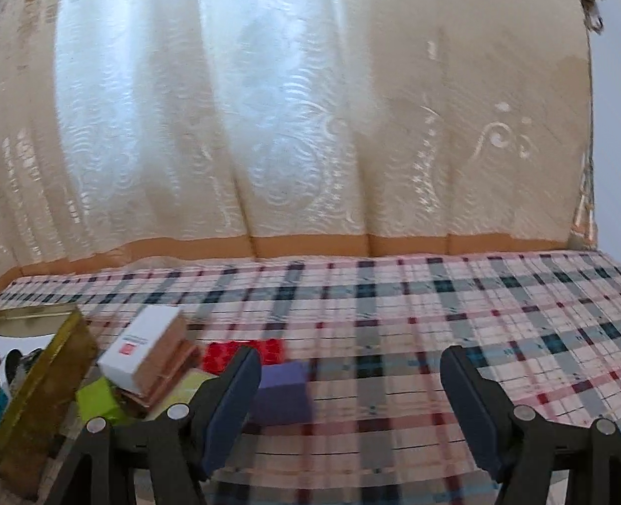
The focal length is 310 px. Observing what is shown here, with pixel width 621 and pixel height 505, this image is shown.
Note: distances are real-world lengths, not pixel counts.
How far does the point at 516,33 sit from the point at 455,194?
0.716 feet

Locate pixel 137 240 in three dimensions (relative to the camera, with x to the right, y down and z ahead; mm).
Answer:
(-272, -21, 428)

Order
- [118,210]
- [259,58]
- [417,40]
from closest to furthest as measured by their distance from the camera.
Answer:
[417,40]
[259,58]
[118,210]

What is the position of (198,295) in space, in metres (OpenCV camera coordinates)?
(-0.132, 0.048, 0.341)

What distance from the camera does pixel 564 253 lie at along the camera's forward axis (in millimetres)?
334

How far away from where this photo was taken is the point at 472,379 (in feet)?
0.26

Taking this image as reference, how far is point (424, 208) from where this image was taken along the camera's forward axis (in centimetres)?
34.8

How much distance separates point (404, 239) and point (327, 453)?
278 mm

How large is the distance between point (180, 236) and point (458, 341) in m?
0.37

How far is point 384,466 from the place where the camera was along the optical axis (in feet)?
0.46

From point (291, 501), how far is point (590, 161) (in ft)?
1.84

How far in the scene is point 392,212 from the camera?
0.36 metres

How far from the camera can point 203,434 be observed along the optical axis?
0.216 ft

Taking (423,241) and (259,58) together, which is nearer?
(259,58)

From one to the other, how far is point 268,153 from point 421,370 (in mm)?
272

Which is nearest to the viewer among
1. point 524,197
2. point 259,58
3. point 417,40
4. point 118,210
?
point 417,40

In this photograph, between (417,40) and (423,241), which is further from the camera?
(423,241)

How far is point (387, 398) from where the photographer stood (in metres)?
0.19

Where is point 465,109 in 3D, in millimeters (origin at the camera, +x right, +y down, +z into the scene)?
(164, -160, 280)

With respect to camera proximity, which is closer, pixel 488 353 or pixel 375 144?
pixel 488 353

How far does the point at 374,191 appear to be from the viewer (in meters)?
0.35

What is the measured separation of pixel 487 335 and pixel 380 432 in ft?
0.44

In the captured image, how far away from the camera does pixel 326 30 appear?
25.9 cm
